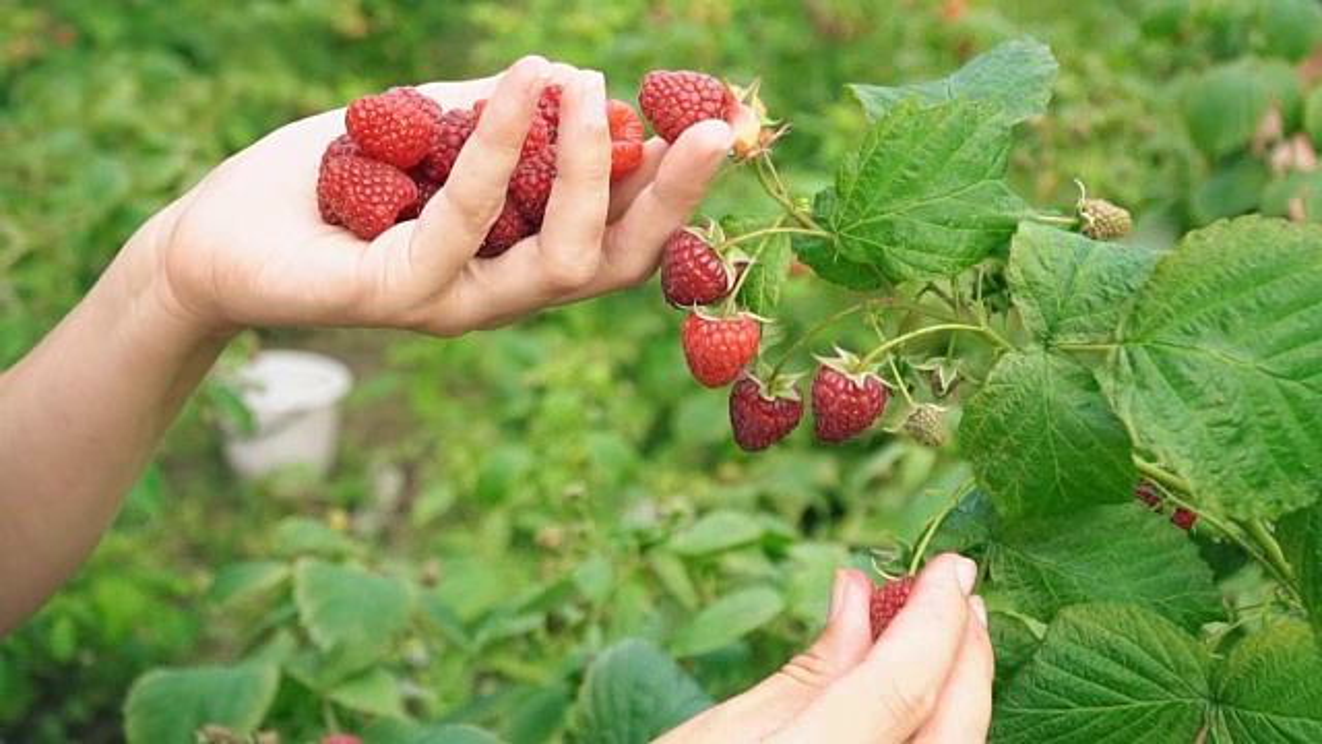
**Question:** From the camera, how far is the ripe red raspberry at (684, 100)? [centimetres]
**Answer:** 62.5

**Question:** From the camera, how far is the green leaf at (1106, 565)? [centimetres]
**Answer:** 62.5

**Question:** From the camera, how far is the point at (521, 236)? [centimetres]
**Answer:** 65.8

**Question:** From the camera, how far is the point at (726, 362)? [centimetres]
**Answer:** 62.0

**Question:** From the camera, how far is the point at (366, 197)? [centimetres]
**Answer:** 64.6

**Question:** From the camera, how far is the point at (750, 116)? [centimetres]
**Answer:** 62.6

